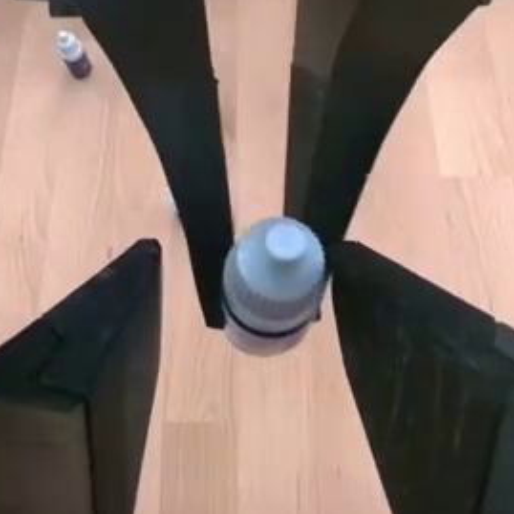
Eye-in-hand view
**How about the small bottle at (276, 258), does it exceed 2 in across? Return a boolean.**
False

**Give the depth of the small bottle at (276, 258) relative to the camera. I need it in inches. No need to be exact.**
Roughly 4 in from the viewpoint.

